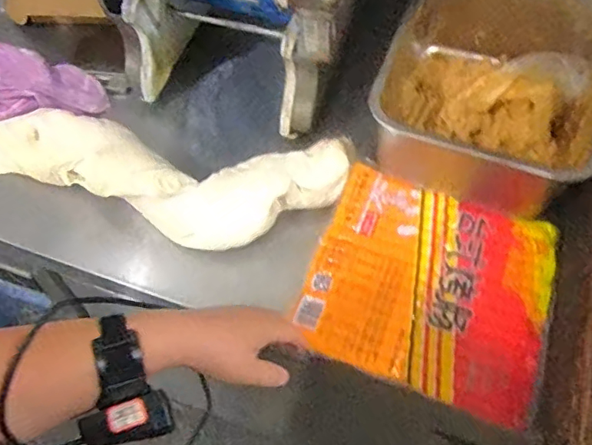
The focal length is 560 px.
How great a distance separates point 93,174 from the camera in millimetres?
724

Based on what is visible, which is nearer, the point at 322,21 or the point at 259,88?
the point at 322,21

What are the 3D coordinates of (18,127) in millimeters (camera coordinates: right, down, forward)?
(-390, -134, 770)

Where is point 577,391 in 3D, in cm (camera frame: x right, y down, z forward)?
(26.5, 16.0, 55.1)

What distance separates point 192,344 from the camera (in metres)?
0.47

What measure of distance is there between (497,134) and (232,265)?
1.361ft

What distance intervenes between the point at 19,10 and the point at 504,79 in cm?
76.6

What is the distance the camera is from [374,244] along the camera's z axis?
69.5 centimetres

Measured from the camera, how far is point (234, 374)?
1.635 ft

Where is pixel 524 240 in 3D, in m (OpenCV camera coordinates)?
(0.279, 0.022, 0.709)

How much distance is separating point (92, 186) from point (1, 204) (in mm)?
167

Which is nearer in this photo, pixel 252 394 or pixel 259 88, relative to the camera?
pixel 259 88

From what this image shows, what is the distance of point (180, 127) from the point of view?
836 mm

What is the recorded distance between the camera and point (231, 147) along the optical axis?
2.668ft

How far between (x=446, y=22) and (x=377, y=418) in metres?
0.87

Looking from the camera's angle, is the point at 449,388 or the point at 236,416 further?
the point at 236,416

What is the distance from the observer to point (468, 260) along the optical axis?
686 mm

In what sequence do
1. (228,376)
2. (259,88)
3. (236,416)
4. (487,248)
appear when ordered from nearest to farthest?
(228,376) → (487,248) → (259,88) → (236,416)

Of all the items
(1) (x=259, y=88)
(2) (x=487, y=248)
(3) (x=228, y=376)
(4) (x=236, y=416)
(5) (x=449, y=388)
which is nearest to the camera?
(3) (x=228, y=376)

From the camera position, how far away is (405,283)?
66.7cm

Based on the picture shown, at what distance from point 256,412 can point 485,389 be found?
0.83m

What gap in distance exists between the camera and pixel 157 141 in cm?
83.0

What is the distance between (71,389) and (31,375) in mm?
34
